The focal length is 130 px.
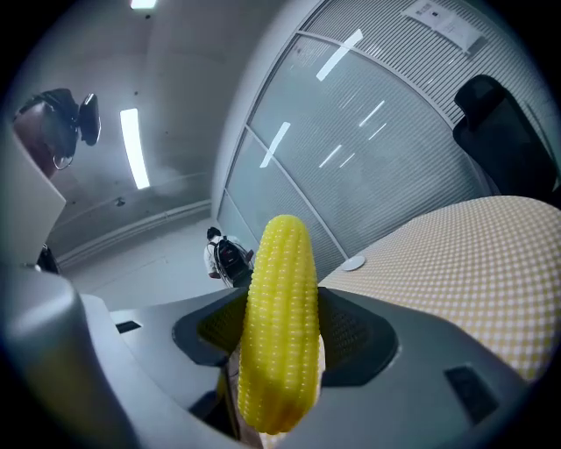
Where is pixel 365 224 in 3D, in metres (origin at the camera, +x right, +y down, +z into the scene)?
(0.585, -0.008, 0.849)

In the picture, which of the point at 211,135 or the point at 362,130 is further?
the point at 211,135

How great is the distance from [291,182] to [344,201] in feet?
1.584

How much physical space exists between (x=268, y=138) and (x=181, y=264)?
8.647 ft

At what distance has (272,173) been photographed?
1.273 meters

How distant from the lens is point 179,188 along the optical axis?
2.361 meters

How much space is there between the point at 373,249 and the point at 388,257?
0.180m

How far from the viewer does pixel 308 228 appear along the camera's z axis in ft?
3.959

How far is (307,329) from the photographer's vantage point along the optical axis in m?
0.072

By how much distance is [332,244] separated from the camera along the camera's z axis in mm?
1086

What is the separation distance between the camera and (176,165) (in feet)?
6.994

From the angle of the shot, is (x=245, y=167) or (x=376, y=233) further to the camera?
(x=245, y=167)

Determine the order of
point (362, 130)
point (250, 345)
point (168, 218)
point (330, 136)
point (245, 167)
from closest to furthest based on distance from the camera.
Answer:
point (250, 345)
point (362, 130)
point (330, 136)
point (245, 167)
point (168, 218)

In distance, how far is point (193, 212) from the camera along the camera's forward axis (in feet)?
8.190

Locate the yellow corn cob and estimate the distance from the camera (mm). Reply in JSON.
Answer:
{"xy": [279, 325], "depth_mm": 72}

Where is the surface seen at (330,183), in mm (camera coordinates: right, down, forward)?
(362, -307, 927)

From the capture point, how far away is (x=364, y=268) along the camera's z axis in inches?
21.80

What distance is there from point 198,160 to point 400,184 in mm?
3208
